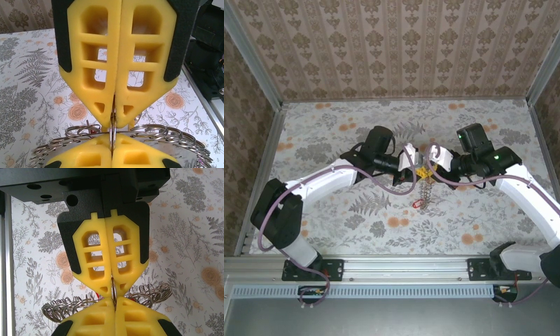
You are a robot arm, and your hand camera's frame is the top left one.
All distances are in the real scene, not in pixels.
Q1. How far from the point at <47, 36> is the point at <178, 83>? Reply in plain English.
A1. Going straight from the point at <178, 83> to the point at <47, 36> covers 41.9 centimeters.

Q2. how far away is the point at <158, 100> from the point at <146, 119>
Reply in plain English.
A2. The distance from the point at <146, 119> to the point at <158, 100> is 5.2 centimeters.

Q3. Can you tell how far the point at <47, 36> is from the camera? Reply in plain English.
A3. Looking through the camera, the point at <47, 36> is about 51.9 centimeters away.

